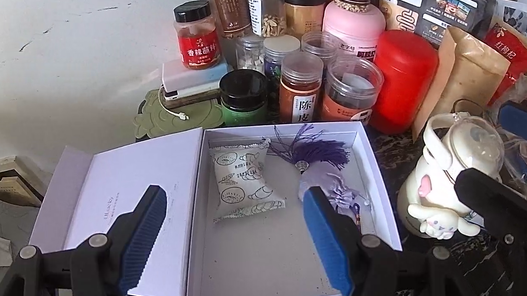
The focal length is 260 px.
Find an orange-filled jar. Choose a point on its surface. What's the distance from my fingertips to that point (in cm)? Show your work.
Where the fingertips would meet: at (234, 185), depth ≈ 13.1 cm
Orange-filled jar: at (301, 68), depth ≈ 33.9 cm
Forward = object depth − fingertip depth = 33.9 − 13.1 = 20.8 cm
Right of the fingertips ≈ 9.0 cm
Down from the fingertips ≈ -10.2 cm
Distance = √(forward² + right² + down²) = √(20.8² + 9.0² + (-10.2)²) = 24.9 cm
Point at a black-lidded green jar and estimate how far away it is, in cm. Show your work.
Location: (242, 87)
Opposite edges: (220, 97), (267, 97)
Apparent span = 267 − 220 = 47 px
Actual span ≈ 6.9 cm
Depth = focal length × actual span ÷ apparent span = 260 × 6.9 ÷ 47 = 38.2 cm
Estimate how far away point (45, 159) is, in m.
0.576
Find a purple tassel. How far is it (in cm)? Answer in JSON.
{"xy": [305, 148], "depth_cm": 36.7}
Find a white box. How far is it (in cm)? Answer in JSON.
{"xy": [261, 260], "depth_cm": 27.3}
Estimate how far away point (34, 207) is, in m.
0.613
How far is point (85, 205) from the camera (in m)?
0.334
